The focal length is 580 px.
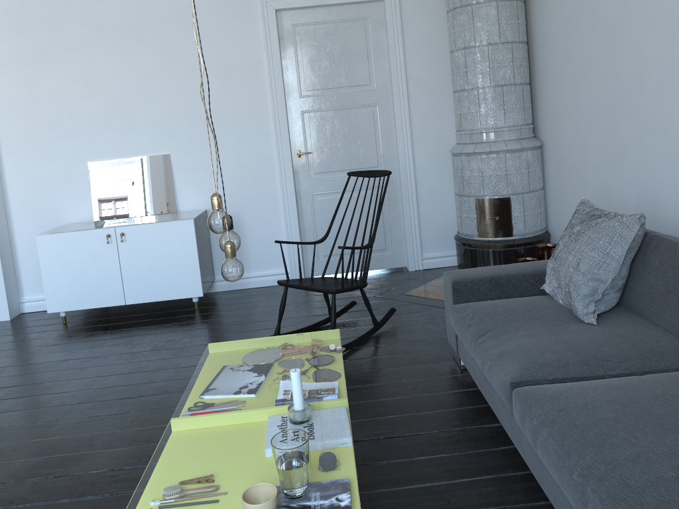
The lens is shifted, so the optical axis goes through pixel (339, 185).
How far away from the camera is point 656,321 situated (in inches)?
94.8

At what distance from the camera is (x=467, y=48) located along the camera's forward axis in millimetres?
4459

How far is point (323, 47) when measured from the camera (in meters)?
5.01

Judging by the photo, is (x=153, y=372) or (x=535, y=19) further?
(x=535, y=19)

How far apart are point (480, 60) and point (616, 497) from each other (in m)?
3.48

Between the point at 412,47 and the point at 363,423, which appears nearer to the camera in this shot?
the point at 363,423

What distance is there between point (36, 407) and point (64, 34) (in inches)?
121

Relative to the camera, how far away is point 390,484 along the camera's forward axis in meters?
2.15

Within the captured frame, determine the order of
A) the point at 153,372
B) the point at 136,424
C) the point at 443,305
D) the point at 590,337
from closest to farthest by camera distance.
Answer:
the point at 590,337 → the point at 136,424 → the point at 153,372 → the point at 443,305

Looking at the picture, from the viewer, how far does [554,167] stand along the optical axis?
4407 mm

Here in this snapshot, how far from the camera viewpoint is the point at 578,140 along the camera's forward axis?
3959 mm

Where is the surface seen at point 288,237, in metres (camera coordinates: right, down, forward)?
(-0.45, 0.46, 5.07)

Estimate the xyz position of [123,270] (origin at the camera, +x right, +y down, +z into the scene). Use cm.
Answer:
(-166, 66, 450)

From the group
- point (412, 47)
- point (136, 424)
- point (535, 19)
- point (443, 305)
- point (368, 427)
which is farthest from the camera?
point (412, 47)

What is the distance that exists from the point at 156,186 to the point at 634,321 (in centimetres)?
381

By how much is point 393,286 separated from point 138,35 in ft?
9.74

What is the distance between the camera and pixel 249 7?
16.1 ft

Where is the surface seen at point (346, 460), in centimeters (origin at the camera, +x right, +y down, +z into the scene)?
(12, 474, 1001)

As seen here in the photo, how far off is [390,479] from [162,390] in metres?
1.53

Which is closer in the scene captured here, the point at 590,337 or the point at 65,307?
the point at 590,337

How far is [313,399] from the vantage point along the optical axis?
9786mm

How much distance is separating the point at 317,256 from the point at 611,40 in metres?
2.91

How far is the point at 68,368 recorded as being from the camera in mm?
3640
